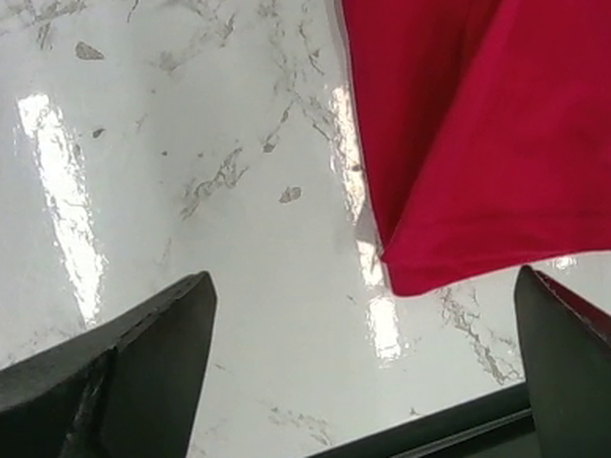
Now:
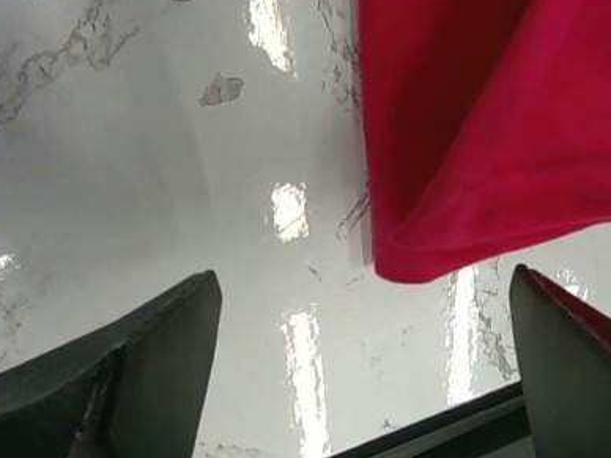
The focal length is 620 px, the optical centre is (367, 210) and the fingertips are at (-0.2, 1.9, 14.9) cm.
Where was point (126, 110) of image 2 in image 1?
[243, 208]
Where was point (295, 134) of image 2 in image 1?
[333, 216]
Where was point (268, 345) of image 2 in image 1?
[323, 345]
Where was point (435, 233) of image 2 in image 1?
[405, 255]
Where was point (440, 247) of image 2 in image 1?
[410, 265]
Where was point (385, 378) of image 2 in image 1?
[407, 375]
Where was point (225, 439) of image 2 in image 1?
[304, 411]
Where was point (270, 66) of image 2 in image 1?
[315, 180]
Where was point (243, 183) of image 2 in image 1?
[304, 246]
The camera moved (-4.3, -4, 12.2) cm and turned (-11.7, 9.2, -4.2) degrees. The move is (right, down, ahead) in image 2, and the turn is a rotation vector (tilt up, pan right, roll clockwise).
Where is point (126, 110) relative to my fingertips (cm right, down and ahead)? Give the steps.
In image 1: (243, 208)
Lens distortion: small
Without the rotation = (243, 208) rotated by (11.7, -9.2, 4.2) degrees = (136, 62)
Shift in y = 62 - 110 = -48 px
Pixels from centre = 62 - 210 = -148 px
Depth = (focal length × move down - pixels from centre × move ahead) / shift = (620 × (-4) - (-148) × 12.2) / (-48) = (-2480 - (-1805.6)) / (-48) = -674.4 / (-48) = 14.0 cm
Right of the camera = (x - centre x) × depth / focal length = (126 - 367) × 14.0 / 620 = -5.4 cm
Down from the camera = (y - centre y) × depth / focal length = (110 - 210) × 14.0 / 620 = -2.3 cm
From the fingertips = (right, down, depth) - fingertips = (-5.4, -2.3, 14.0) - (-0.2, 1.9, 14.9) = (-5.2, -4.2, -0.9) cm
Between the fingers? no
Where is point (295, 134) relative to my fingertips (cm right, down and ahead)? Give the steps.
In image 1: (333, 216)
Lens distortion: small
Without the rotation = (333, 216) rotated by (11.7, -9.2, 4.2) degrees = (234, 80)
Shift in x = 234 - 295 = -61 px
Pixels from centre = 234 - 367 = -133 px
Depth = (focal length × move right - pixels from centre × move ahead) / shift = (620 × (-4.3) - (-133) × 12.2) / (-61) = (-2666 - (-1622.6)) / (-61) = -1043.4 / (-61) = 17.1 cm
Right of the camera = (x - centre x) × depth / focal length = (295 - 367) × 17.1 / 620 = -2.0 cm
Down from the camera = (y - centre y) × depth / focal length = (134 - 210) × 17.1 / 620 = -2.1 cm
From the fingertips = (right, down, depth) - fingertips = (-2.0, -2.1, 17.1) - (-0.2, 1.9, 14.9) = (-1.8, -4.0, 2.2) cm
Between the fingers? no
